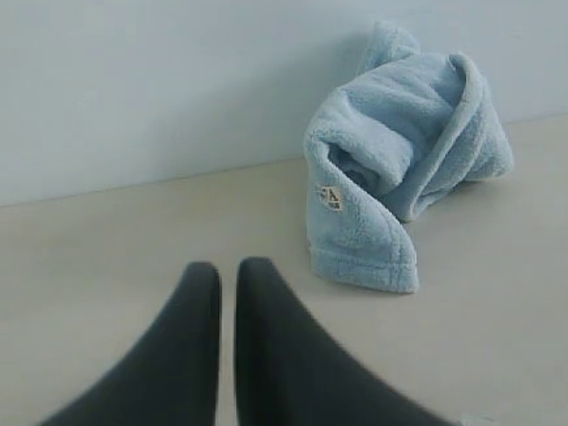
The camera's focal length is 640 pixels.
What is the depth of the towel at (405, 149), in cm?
54.1
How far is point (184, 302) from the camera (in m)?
0.097
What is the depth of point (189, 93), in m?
0.677
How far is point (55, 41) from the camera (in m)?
0.626
